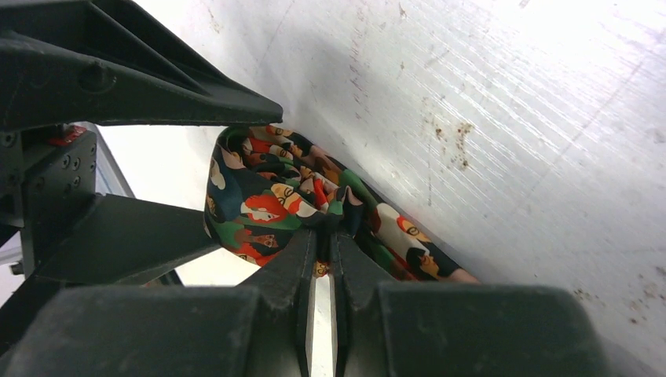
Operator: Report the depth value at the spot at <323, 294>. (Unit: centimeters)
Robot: 18.8 centimeters.
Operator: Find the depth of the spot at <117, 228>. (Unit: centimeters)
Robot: 16.3 centimeters.
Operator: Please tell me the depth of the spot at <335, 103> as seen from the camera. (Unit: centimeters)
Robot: 14.3 centimeters.
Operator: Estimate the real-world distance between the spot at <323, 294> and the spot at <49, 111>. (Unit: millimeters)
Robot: 145 millimeters.
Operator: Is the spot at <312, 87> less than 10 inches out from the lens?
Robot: Yes.
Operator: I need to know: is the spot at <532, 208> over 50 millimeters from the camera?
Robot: Yes.
